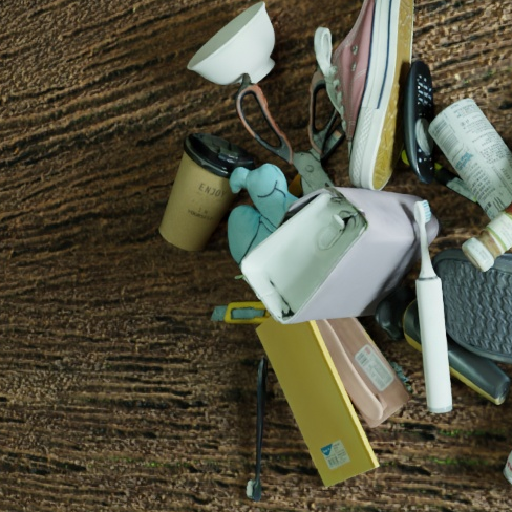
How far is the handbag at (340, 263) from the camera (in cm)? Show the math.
Edges: (244, 256), (419, 254)
Real size across the line of sight: about 18.2 cm
Size in the image = sqrt((419 - 244)^2 + (256 - 254)^2) = 175 px
Focal length: about 960 px
Distance = focal length * real size / size in the image = 960 * 18.2 / 175 = 99.8 cm
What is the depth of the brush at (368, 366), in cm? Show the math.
Edges: (321, 319), (381, 424)
Real size across the line of sight: about 13.4 cm
Size in the image = sqrt((381 - 321)^2 + (424 - 319)^2) = 121 px
Distance = focal length * real size / size in the image = 960 * 13.4 / 121 = 106.3 cm
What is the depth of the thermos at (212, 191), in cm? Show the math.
Edges: (225, 139), (172, 245)
Real size across the line of sight: about 14.4 cm
Size in the image = sqrt((225 - 172)^2 + (245 - 139)^2) = 119 px
Distance = focal length * real size / size in the image = 960 * 14.4 / 119 = 116.2 cm
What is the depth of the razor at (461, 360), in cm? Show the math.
Edges: (385, 298), (502, 403)
Real size across the line of sight: about 17.0 cm
Size in the image = sqrt((502 - 385)^2 + (403 - 298)^2) = 157 px
Distance = focal length * real size / size in the image = 960 * 17.0 / 157 = 103.9 cm
